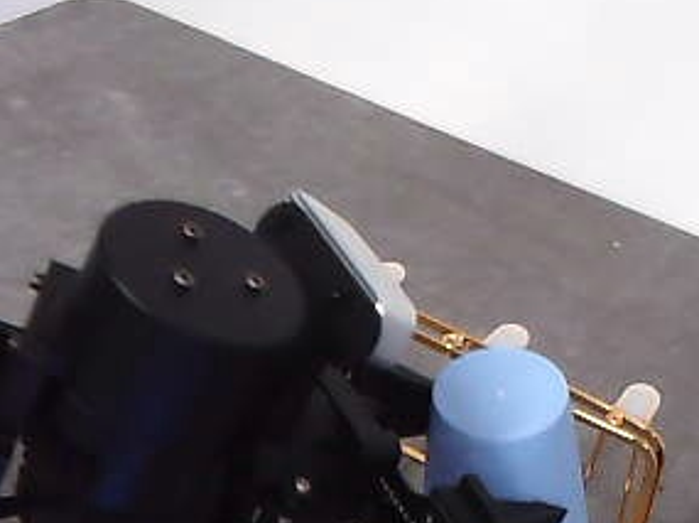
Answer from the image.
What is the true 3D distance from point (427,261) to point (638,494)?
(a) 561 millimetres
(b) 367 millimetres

(b)

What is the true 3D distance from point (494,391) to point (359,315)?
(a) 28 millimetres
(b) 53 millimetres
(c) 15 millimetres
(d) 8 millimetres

(b)

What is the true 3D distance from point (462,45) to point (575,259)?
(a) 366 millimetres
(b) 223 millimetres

(b)

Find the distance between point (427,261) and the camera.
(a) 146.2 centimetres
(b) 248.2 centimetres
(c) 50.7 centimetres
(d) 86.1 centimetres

(d)

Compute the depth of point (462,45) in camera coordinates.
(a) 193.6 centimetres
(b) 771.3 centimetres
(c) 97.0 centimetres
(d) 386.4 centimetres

(c)

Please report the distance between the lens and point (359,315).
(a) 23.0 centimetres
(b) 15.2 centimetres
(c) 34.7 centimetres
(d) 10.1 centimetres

(c)

